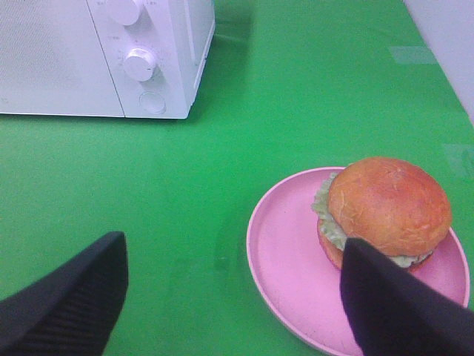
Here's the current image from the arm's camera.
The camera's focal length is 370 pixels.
Which way is the pink plate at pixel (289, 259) from the gripper, left or right?
Right
how far sideways is the burger from the tool tip
Right: 12.3 centimeters
Forward distance along the approach axis, fingertips to the burger?
Approximately 16.7 centimeters
distance from camera to the pink plate?
Approximately 38.3 centimeters
